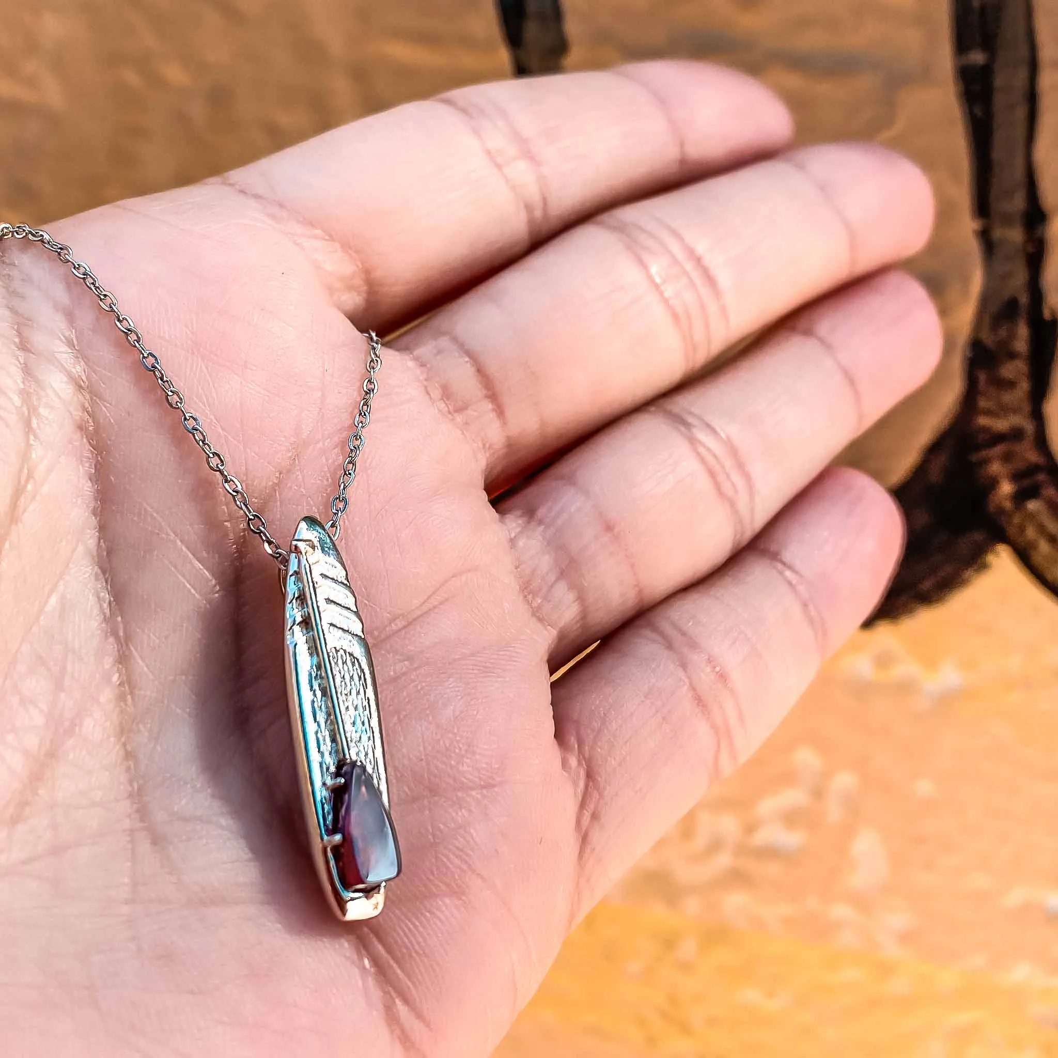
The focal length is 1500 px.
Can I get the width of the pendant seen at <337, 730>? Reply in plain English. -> To grasp the pendant seen at <337, 730>, the gripper must open about 0.9 cm.
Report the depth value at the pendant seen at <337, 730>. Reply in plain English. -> The z-distance from the camera to the pendant seen at <337, 730> is 16.7 cm.
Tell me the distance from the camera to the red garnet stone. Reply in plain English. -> In this image, the depth of the red garnet stone is roughly 16.1 cm.
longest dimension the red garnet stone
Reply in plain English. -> In the real world, the longest dimension of the red garnet stone is about 1.4 cm.
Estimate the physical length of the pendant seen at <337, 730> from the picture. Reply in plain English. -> The real-world length of the pendant seen at <337, 730> comes to approximately 4.5 cm.
